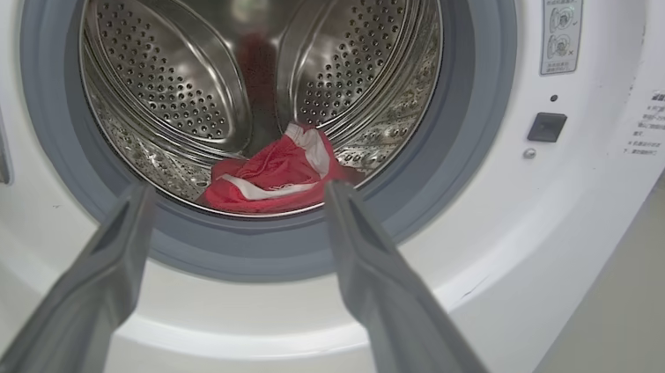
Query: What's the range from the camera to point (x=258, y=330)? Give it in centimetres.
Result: 41.9 centimetres.
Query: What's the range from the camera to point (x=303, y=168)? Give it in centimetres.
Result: 50.8 centimetres.
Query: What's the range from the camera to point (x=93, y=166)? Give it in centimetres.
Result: 30.6 centimetres.
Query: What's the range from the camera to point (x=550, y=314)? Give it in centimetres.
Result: 44.4 centimetres.
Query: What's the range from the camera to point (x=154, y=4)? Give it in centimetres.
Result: 58.1 centimetres.
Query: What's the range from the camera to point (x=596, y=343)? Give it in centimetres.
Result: 86.5 centimetres.
